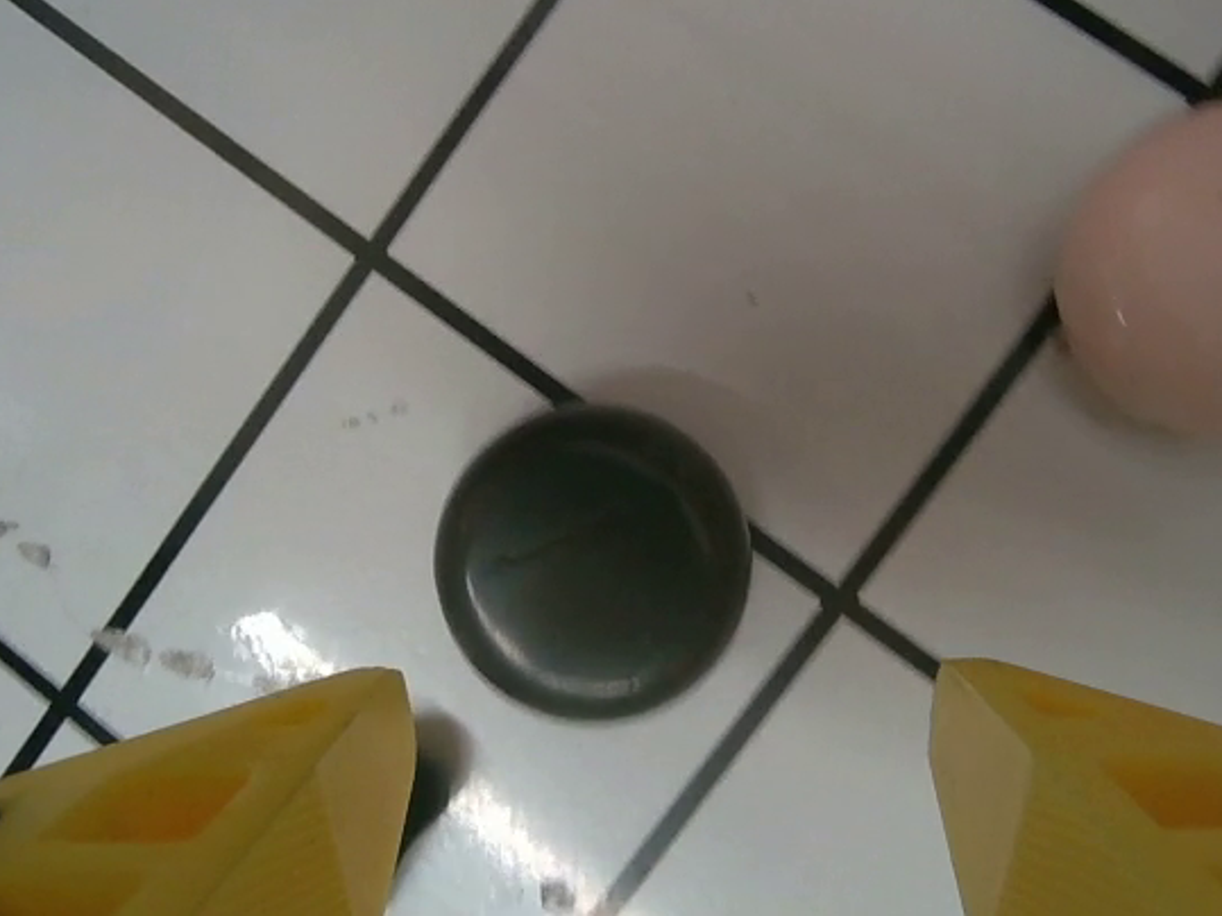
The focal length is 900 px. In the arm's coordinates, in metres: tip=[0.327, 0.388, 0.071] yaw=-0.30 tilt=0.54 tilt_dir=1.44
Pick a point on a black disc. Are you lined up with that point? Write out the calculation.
Black disc: pixel (590, 558)
Going straight down, the gripper lands at: (695, 632)
Offset right in the picture ≈ -0.015 m
Offset up in the picture ≈ 0.011 m
Picture right, in the arm's axes = (cos(yaw), sin(yaw)) = (cos(-0.30), sin(-0.30)) = (0.955, -0.296)
Picture up, in the arm's axes = (-sin(yaw), cos(yaw)) = (0.296, 0.955)
Move = offset right · picture right + offset up · picture up = -0.015 · (0.955, -0.296) + 0.011 · (0.296, 0.955) = (-0.011, 0.015) m
Goal = tip + move = (0.327, 0.388) + (-0.011, 0.015) = (0.316, 0.403) m
Length of the move = √((-0.011)² + 0.015²) = 0.019 m
Lined up (within 0.02 m)? 0.019 < 0.02, so yes
